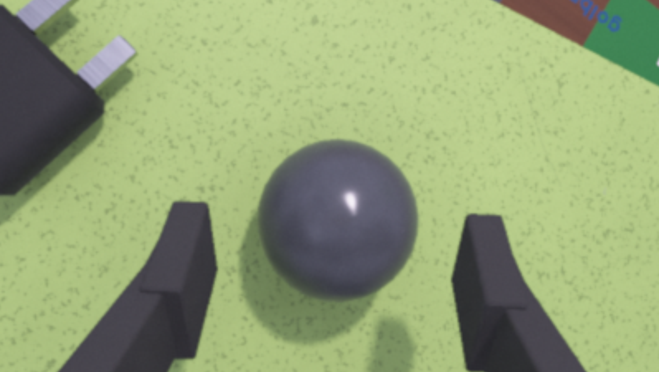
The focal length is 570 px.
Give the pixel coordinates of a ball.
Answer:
[337,220]

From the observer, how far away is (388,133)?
0.586 ft

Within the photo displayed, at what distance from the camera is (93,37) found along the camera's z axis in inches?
6.45

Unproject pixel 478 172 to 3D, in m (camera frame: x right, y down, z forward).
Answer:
(0.048, -0.004, 0.183)

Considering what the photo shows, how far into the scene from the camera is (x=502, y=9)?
188 millimetres

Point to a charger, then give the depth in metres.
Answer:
(4, 93), 0.140 metres

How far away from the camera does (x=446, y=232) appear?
0.18 m

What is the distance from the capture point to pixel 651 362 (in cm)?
19.1

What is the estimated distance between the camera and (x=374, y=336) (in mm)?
175

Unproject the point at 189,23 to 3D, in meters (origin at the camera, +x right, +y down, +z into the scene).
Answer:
(-0.042, -0.049, 0.169)

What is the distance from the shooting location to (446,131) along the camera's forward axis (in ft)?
0.60

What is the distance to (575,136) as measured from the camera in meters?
0.19
